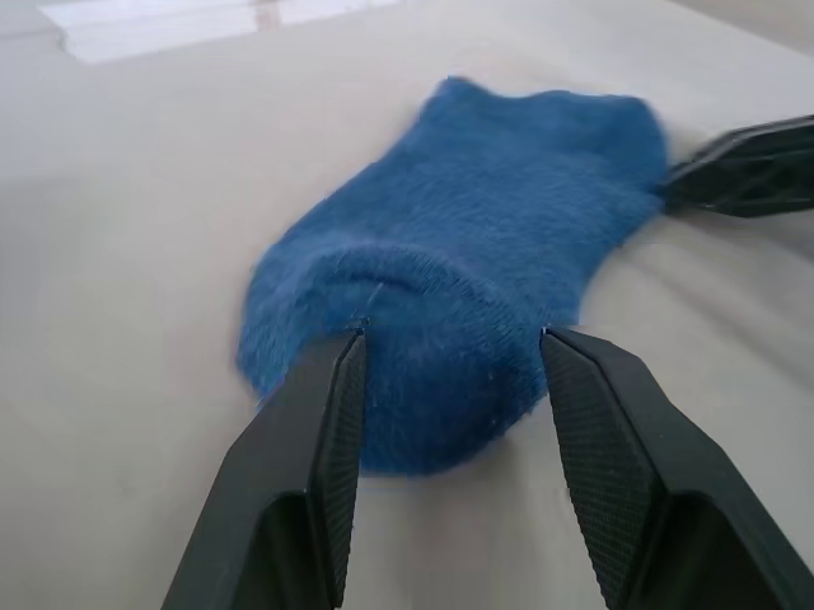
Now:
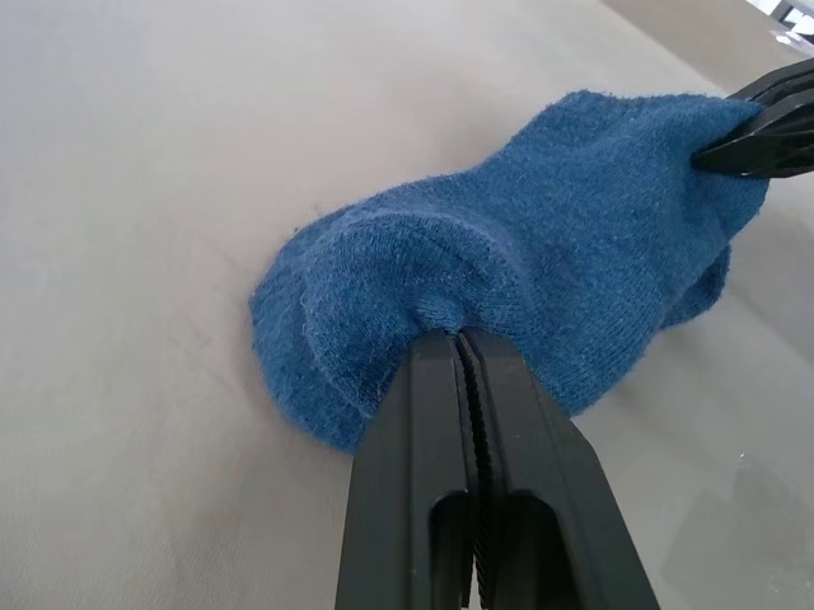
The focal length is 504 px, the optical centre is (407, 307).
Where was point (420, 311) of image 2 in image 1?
moved
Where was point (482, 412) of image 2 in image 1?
on the gripper
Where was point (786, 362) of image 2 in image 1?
out of view
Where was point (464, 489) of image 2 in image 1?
on the gripper
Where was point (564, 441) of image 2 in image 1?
on the gripper
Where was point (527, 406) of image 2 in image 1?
on the gripper
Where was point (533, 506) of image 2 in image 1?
on the gripper
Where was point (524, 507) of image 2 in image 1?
on the gripper
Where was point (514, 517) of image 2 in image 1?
on the gripper
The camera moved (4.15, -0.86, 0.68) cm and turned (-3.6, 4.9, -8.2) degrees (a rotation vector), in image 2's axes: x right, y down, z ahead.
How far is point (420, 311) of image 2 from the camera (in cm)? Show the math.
Same point in image 1: it moved, so can't triangulate
Depth ~ 9.8 cm
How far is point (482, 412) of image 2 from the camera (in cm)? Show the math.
Same point in image 1: it moves with the camera, so can't triangulate
Depth ~ 6.9 cm
